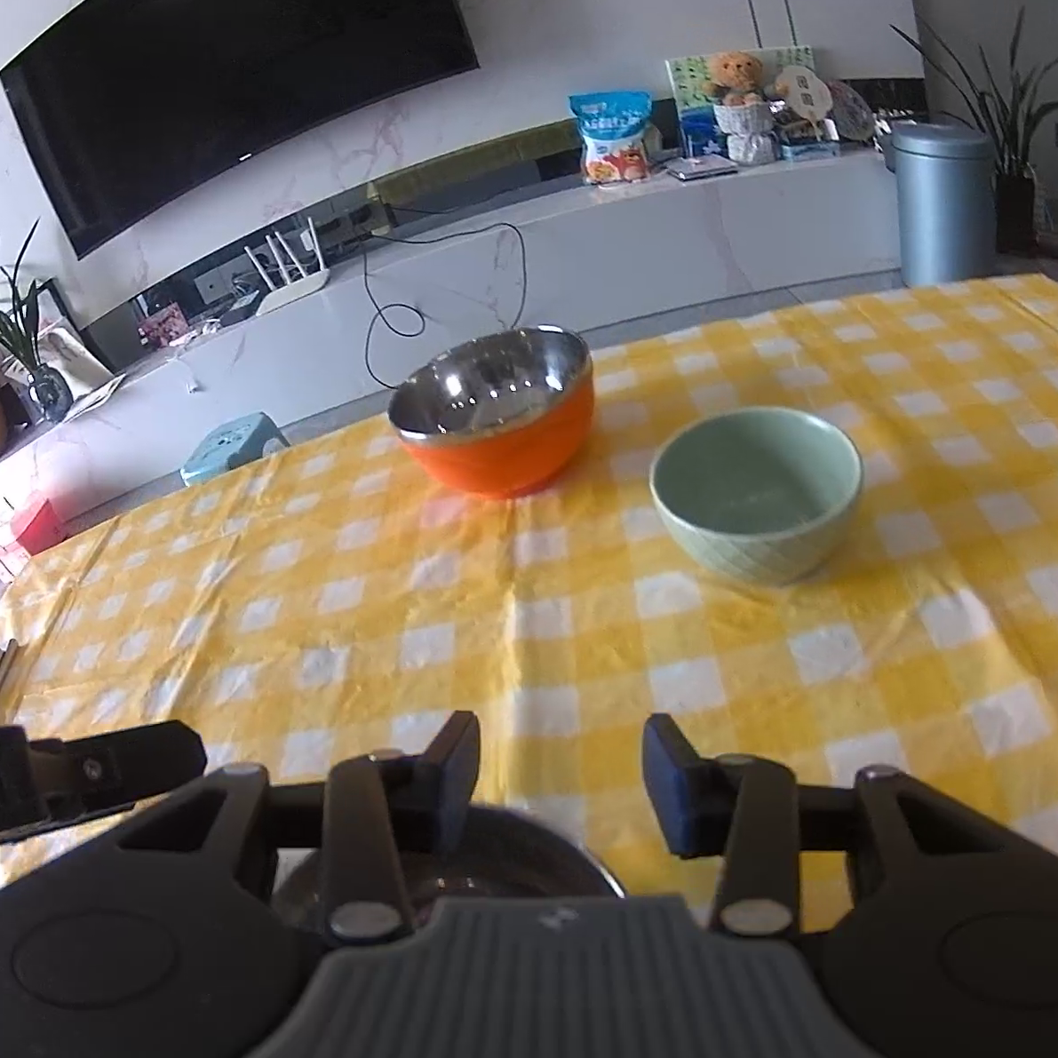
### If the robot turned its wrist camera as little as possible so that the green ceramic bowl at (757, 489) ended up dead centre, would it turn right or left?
Right.

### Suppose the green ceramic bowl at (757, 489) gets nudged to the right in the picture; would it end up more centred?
No.

